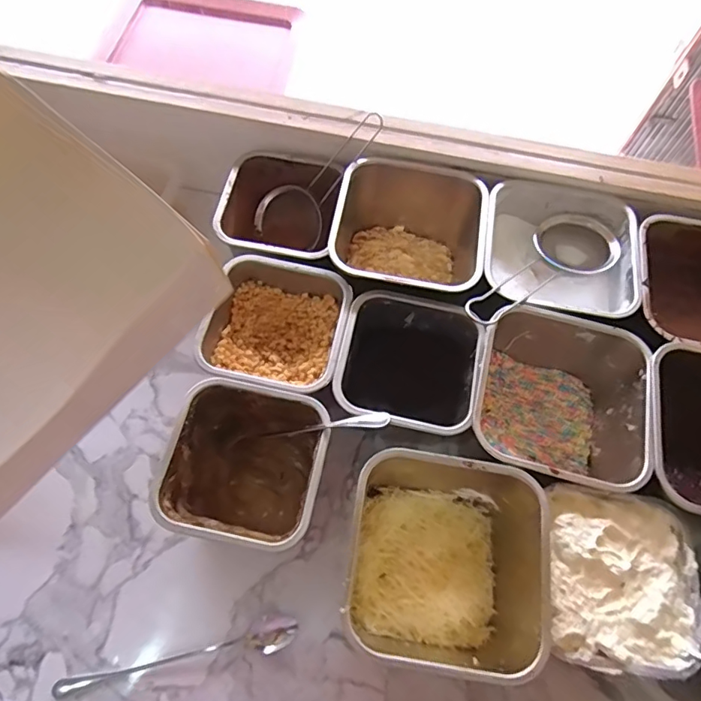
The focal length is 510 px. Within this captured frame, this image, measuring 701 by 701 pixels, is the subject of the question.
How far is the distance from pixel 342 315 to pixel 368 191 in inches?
6.25

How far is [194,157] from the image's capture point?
51.6 centimetres

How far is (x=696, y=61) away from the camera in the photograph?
114.7cm

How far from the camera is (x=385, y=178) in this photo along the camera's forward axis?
507mm

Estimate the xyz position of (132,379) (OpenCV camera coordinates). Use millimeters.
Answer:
(-120, 16, 279)

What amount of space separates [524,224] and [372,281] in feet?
0.60

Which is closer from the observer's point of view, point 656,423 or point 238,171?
point 656,423

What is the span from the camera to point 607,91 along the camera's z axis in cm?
147.9

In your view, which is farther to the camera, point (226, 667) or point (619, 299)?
point (619, 299)

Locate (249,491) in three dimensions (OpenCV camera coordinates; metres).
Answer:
(-0.088, 0.123, 0.444)

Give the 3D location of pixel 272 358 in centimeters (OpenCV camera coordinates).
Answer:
(-7.2, 0.7, 46.5)

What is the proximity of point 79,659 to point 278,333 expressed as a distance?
1.012 feet

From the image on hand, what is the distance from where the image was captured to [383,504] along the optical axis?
44.4 centimetres

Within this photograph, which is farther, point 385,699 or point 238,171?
point 238,171

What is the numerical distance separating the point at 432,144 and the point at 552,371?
0.817 ft

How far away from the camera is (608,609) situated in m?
0.36

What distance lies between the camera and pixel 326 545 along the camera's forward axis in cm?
45.0

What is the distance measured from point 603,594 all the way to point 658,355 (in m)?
0.19

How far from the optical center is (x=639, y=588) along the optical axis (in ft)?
1.19

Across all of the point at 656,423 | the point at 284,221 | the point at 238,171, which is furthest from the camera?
the point at 284,221

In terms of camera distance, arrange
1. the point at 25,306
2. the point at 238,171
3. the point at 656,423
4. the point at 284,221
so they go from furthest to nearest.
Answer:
the point at 284,221, the point at 238,171, the point at 25,306, the point at 656,423

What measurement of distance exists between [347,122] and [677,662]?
0.51 m

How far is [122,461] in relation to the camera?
468mm
